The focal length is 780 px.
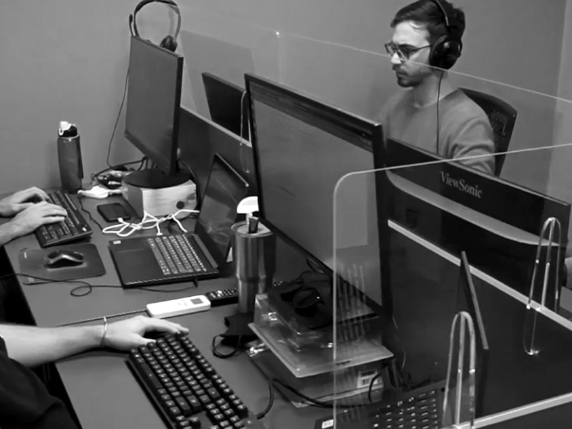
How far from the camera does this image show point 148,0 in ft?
8.94

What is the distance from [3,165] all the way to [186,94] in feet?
2.31

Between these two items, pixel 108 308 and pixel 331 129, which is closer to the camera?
pixel 331 129

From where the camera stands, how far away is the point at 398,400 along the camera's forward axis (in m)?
1.06

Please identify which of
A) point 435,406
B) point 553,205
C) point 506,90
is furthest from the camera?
point 506,90

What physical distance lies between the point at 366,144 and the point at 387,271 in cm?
21

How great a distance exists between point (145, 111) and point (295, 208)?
1.06 metres

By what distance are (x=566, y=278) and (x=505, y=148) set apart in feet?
3.94

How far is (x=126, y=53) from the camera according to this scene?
280 cm

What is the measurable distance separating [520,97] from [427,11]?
1.36 feet

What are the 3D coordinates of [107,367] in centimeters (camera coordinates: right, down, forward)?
(-37, 32, 159)

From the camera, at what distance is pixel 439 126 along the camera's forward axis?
2.48 meters

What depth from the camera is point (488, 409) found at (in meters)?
0.88

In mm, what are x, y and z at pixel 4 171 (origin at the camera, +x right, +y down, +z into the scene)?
(-1001, -151, 2743)

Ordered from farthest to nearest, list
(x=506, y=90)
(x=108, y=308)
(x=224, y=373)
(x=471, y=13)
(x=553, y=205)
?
(x=471, y=13) → (x=506, y=90) → (x=108, y=308) → (x=224, y=373) → (x=553, y=205)

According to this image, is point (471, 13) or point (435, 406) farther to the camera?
point (471, 13)

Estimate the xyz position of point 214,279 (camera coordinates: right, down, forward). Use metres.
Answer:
(-0.19, 0.17, 2.00)

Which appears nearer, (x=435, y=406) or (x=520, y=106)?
(x=435, y=406)

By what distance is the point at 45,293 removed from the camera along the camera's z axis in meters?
1.94

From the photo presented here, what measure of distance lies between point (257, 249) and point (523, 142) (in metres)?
1.31

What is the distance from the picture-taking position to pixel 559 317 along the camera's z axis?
1179 mm

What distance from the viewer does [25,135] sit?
274cm

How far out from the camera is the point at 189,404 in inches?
55.1
